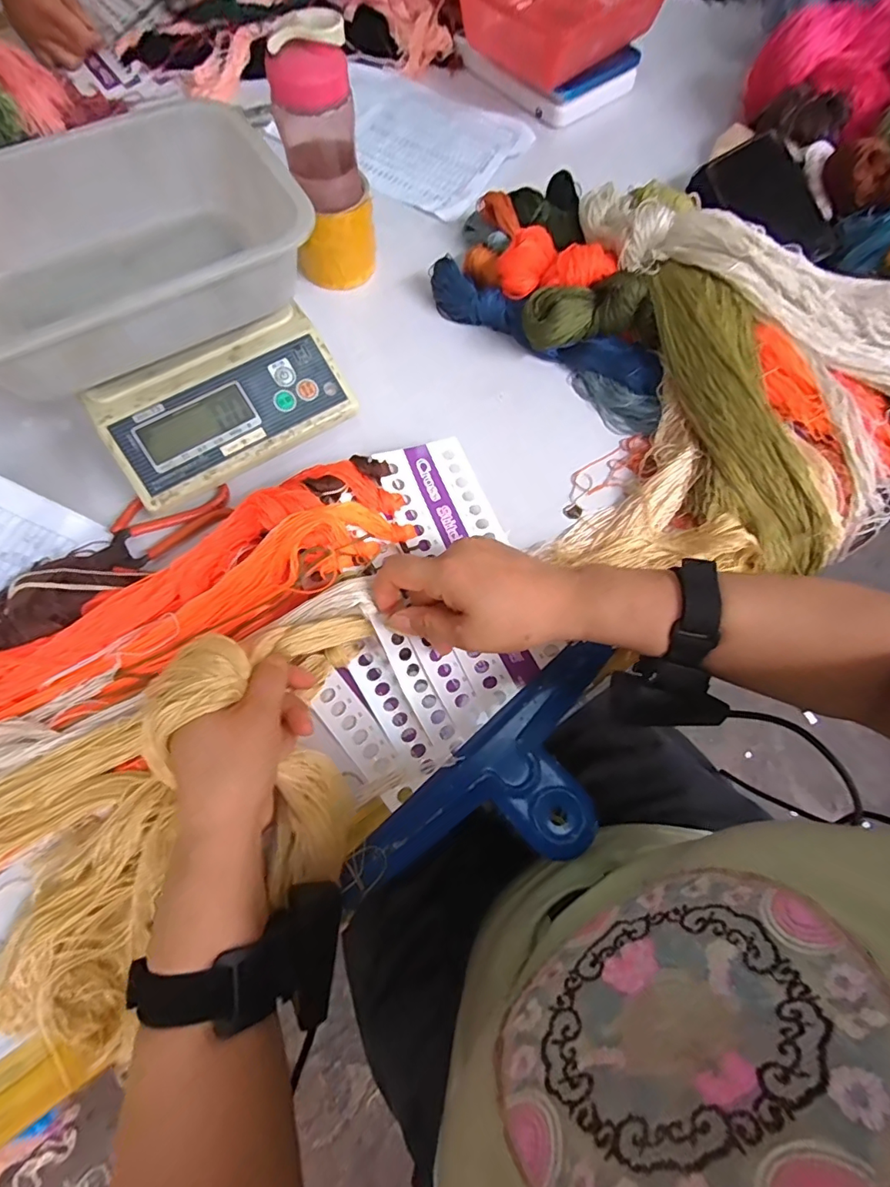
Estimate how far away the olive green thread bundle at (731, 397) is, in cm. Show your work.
Opposite edges: (671, 260), (783, 572)
Physical size: about 29.5 cm
Apparent size = sqrt((783 - 671)^2 + (572 - 260)^2) = 331 px
Focal length: about 520 px
Depth = focal length * physical size / apparent size = 520 * 29.5 / 331 = 46.3 cm
